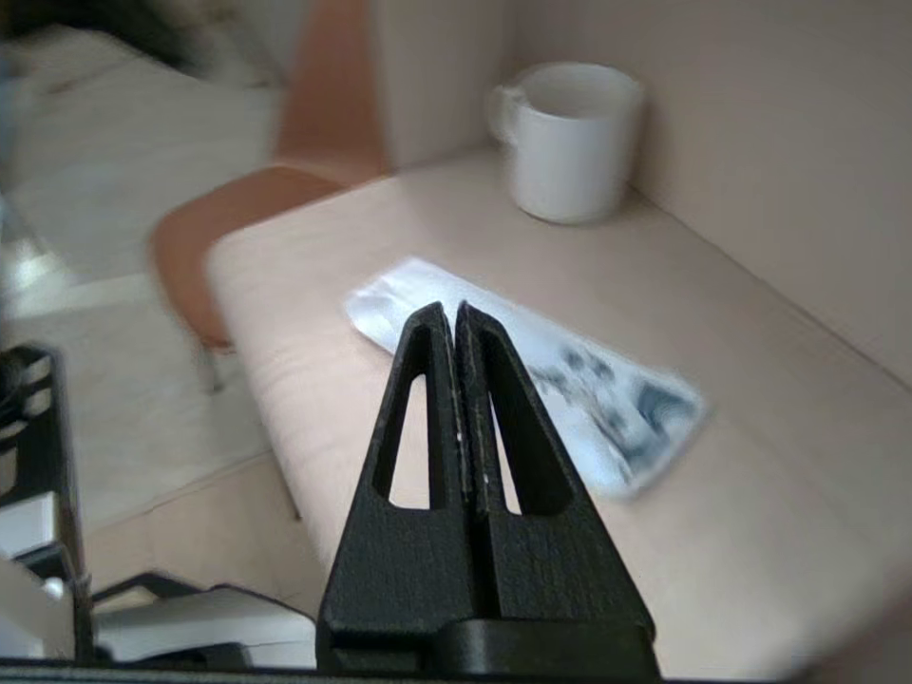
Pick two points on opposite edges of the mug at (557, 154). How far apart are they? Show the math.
True span ≈ 12.6 cm
Endpoints: (547, 220), (572, 62)
Span in pixels = sqrt((572 - 547)^2 + (220 - 62)^2) = 160 px
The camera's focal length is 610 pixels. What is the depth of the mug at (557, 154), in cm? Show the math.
Depth = focal length * true span / span in pixels = 610 * 12.6 / 160 = 48.0 cm
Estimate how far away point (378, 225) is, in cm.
53.3
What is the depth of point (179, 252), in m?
1.03
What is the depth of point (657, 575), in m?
0.31
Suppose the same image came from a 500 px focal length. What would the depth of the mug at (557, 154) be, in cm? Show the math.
Depth = focal length * true span / span in pixels = 500 * 12.6 / 160 = 39.4 cm
